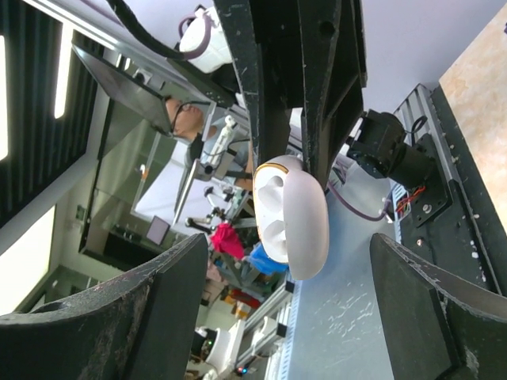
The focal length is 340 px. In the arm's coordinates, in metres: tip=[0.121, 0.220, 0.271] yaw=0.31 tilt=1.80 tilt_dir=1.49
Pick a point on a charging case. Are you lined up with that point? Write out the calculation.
Charging case: pixel (289, 197)
Spot straight below the gripper: (294, 242)
Offset right in the picture ≈ 0.016 m
Offset up in the picture ≈ 0.002 m
Picture right, in the arm's axes = (cos(yaw), sin(yaw)) = (cos(0.31), sin(0.31)) = (0.952, 0.305)
Picture up, in the arm's axes = (-sin(yaw), cos(yaw)) = (-0.305, 0.952)
Move = offset right × picture right + offset up × picture up = 0.016 × (0.952, 0.305) + 0.002 × (-0.305, 0.952) = (0.015, 0.007) m
Target = tip + move = (0.121, 0.220) + (0.015, 0.007) = (0.136, 0.227) m
Length of the move = √(0.015² + 0.007²) = 0.017 m
Lined up (within 0.02 m)? 0.017 < 0.02, so yes
